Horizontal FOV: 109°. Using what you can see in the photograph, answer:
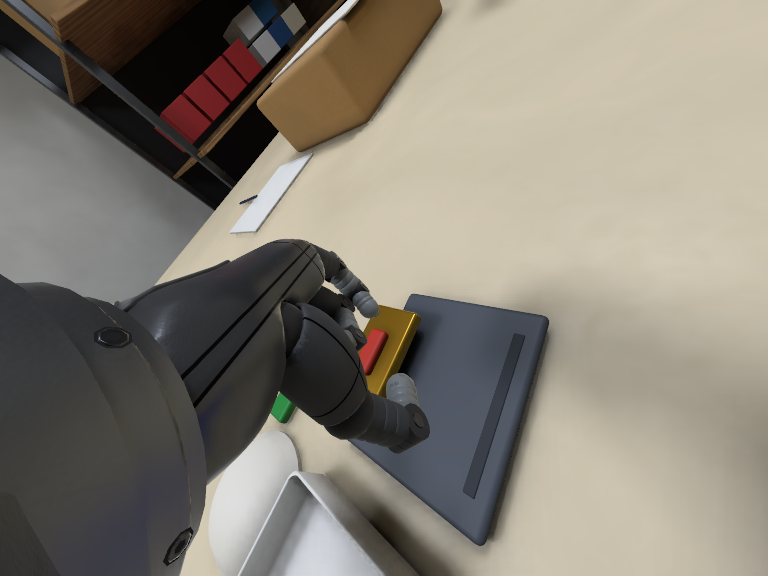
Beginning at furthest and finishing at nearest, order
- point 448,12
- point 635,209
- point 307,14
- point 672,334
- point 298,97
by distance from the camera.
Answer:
point 307,14
point 448,12
point 298,97
point 635,209
point 672,334

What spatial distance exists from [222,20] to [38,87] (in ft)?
4.388

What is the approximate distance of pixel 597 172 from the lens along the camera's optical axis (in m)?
0.254

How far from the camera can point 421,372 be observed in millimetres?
231

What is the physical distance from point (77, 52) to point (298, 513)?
2.014m

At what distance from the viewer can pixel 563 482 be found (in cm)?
15.9

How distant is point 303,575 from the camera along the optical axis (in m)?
0.210

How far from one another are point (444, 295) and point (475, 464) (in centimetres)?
14.7

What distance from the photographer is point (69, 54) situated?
1.205m

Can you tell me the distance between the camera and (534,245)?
0.822 feet

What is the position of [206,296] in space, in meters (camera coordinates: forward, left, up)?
(0.059, 0.038, -0.002)

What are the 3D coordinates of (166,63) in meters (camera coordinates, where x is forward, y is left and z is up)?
(2.005, 1.583, 1.634)

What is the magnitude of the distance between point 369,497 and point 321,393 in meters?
0.192

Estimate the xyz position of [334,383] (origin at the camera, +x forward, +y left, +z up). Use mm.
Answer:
(79, 14, -27)

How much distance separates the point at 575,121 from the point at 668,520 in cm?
34.8

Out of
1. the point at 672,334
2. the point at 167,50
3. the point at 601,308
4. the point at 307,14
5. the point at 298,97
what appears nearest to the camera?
the point at 672,334

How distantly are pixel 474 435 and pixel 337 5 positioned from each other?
2662 millimetres

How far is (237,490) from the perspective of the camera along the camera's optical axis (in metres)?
0.254

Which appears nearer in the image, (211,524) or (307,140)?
(211,524)

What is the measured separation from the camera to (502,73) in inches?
17.66

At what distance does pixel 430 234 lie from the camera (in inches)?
13.37

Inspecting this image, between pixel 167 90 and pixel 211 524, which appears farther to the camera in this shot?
pixel 167 90

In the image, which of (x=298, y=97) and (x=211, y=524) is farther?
(x=298, y=97)
